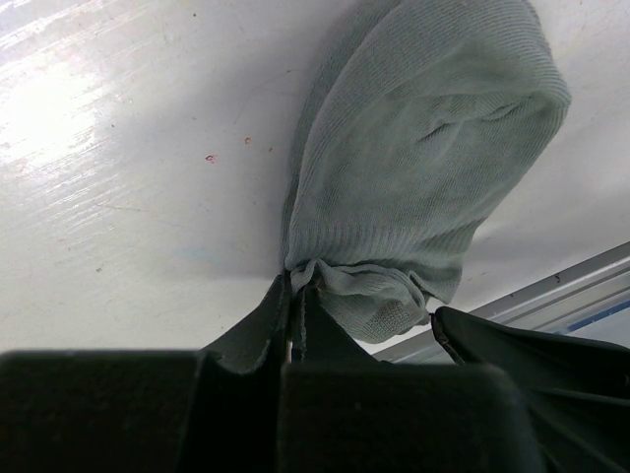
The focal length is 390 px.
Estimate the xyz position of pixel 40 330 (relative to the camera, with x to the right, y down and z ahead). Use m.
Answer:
(-0.101, 0.034, 0.142)

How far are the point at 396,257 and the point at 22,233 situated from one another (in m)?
0.12

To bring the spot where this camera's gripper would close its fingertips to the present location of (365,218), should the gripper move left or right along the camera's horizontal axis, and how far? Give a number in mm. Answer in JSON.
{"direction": "right", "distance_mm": 24}

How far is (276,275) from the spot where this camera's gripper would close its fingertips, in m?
0.01

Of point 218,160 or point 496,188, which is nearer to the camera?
point 218,160

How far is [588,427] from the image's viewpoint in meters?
0.12

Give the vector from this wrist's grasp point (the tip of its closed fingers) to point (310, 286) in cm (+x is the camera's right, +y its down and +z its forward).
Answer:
(0.5, -0.2, -1.9)

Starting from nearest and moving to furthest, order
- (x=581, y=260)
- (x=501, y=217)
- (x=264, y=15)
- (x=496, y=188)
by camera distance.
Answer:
(x=264, y=15)
(x=496, y=188)
(x=501, y=217)
(x=581, y=260)

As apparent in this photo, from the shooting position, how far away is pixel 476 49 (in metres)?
0.10

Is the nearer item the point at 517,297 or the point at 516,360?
the point at 516,360

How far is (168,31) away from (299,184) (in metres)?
0.05

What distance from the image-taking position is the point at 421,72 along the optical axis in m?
0.10

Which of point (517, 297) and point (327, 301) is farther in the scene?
point (517, 297)

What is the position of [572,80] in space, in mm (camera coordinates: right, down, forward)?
(88, -54, 129)

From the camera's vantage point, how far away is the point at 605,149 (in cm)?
15.9

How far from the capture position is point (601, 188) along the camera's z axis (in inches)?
6.96

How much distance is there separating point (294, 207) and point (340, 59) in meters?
0.05

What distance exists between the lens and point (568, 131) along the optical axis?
14.5 cm

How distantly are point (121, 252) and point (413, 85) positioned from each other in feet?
0.34

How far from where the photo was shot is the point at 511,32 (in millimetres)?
93

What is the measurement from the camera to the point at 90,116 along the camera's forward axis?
96 millimetres

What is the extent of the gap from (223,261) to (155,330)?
0.05 meters

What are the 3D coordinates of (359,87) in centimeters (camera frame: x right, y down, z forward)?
(1.2, -3.9, 9.9)

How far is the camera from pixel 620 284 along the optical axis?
254 millimetres

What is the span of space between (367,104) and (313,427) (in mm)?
88

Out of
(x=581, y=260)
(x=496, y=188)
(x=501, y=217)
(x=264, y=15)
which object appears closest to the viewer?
(x=264, y=15)

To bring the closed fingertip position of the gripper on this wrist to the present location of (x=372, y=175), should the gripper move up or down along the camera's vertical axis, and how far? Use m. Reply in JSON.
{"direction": "up", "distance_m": 0.038}
